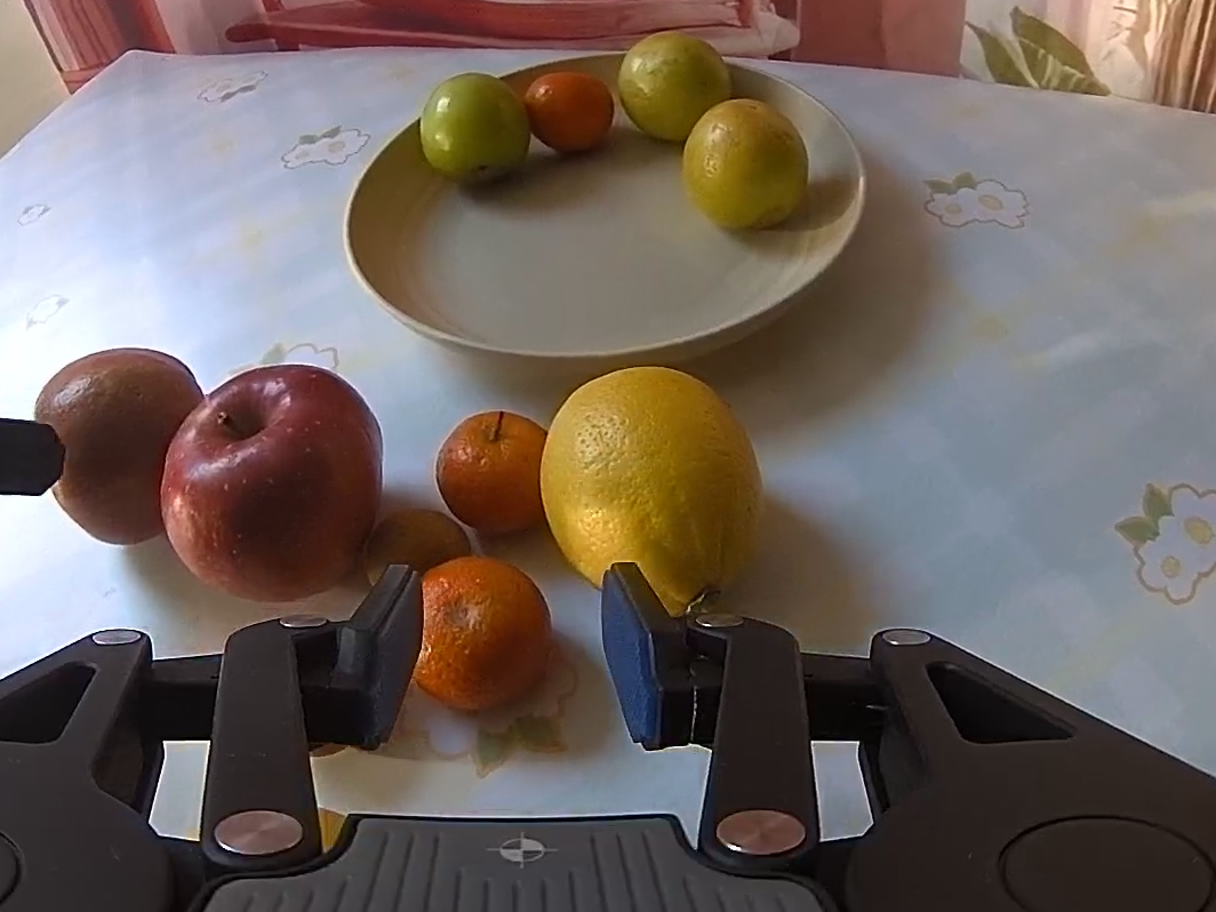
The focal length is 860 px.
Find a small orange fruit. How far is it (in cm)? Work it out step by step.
Location: (417, 540)
Opposite edges: (362, 560), (456, 522)
Span in the image = sqrt((456 - 362)**2 + (560 - 522)**2) = 101 px
Physical span ~ 2.8 cm
Distance from the camera = focal length * physical span / span in the image = 860 * 2.8 / 101 = 23.8 cm
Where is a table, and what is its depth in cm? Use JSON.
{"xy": [1066, 385], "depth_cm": 23.6}
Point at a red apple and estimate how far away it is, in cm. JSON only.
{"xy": [272, 482], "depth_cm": 20.5}
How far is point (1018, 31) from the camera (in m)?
0.438
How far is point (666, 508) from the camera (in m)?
0.186
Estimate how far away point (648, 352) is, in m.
0.249
